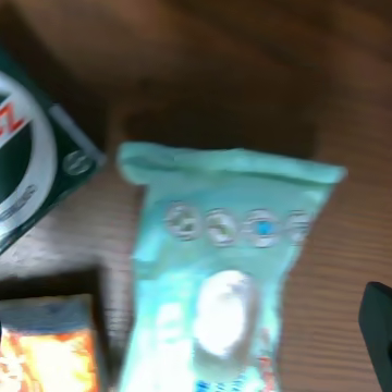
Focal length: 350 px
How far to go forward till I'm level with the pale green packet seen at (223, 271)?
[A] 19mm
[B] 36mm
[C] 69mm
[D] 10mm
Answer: B
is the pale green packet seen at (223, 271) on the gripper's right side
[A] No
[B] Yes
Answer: B
